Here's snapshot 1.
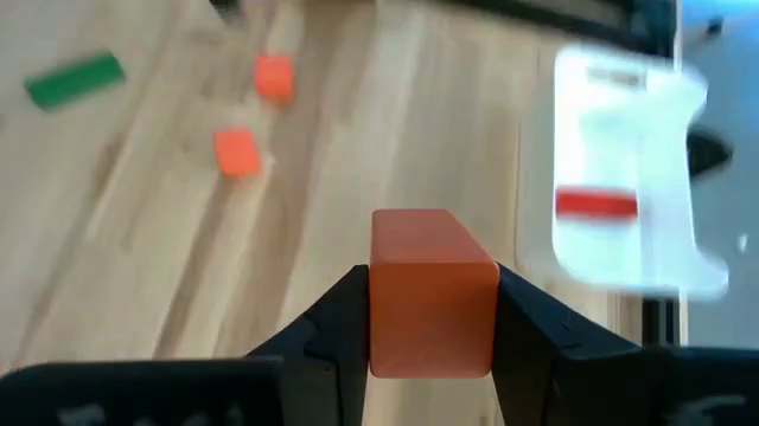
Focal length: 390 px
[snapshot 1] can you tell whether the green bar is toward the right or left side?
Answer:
Left
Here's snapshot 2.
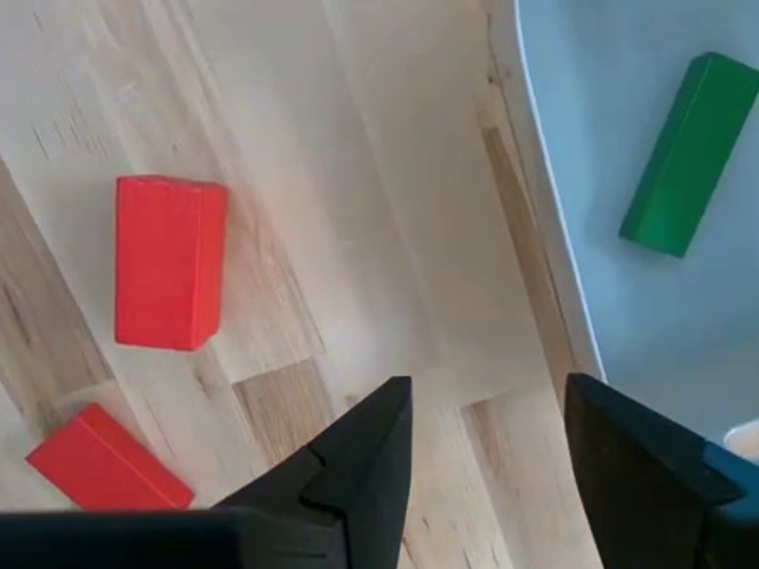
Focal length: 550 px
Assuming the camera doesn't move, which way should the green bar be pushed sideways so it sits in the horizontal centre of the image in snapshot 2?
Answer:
Left
